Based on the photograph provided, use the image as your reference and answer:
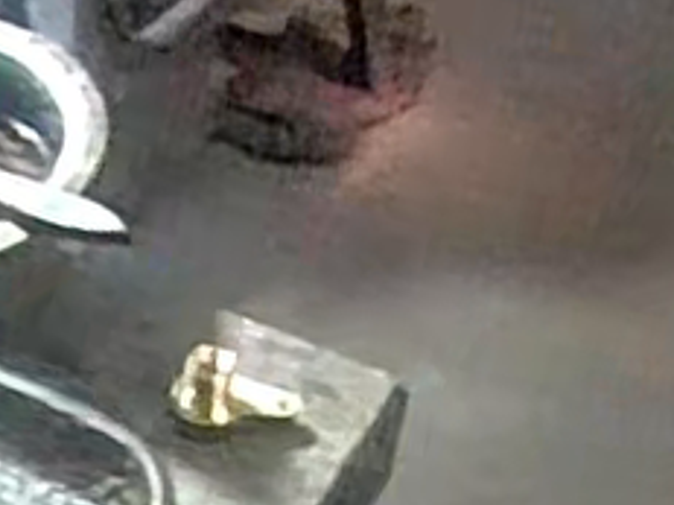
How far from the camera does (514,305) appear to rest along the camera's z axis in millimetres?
1502

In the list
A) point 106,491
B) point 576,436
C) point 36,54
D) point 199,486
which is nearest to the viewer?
point 106,491

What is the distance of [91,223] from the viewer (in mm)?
558

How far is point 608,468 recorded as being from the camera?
4.783ft

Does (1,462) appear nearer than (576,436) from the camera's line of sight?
Yes

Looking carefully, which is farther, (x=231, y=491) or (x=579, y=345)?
(x=579, y=345)

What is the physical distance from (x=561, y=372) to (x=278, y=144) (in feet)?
1.43

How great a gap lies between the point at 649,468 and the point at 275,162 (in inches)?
21.11

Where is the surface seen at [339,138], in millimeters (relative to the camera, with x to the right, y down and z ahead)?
(3, -120, 1825)

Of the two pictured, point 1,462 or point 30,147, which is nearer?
point 1,462

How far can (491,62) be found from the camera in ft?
6.18

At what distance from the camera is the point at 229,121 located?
1743mm

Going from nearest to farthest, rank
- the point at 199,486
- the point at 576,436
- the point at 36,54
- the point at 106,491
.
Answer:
the point at 106,491
the point at 199,486
the point at 36,54
the point at 576,436

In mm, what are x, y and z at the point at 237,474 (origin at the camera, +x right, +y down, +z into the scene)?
(-33, 74, 575)

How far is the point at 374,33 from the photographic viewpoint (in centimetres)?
182.7

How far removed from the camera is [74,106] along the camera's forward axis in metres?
0.62

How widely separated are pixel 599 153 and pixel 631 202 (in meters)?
0.08

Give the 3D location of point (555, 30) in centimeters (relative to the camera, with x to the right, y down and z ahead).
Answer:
(23.1, -23.4, 182.5)

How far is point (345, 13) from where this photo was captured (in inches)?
70.44

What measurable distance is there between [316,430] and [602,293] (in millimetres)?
1003

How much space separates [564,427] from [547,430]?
0.02 metres

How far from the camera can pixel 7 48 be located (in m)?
0.64

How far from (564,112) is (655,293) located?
437 millimetres
